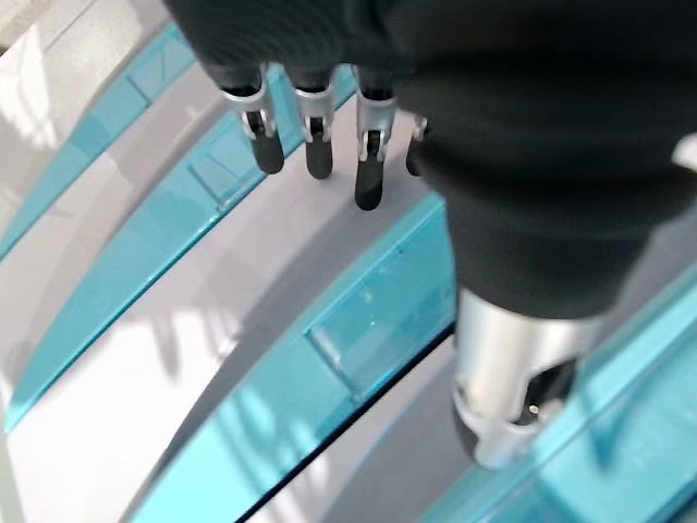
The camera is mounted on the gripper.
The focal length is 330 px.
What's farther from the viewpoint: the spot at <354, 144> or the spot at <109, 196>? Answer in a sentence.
It's the spot at <109, 196>.

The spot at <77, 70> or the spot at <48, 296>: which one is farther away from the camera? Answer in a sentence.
The spot at <77, 70> is further.

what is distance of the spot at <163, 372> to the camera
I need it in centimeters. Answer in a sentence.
Its depth is about 18.5 centimeters.

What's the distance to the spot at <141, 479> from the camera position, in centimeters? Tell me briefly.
17.6 centimeters, roughly.

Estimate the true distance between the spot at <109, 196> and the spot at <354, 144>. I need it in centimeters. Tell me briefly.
Just about 18.0 centimeters.

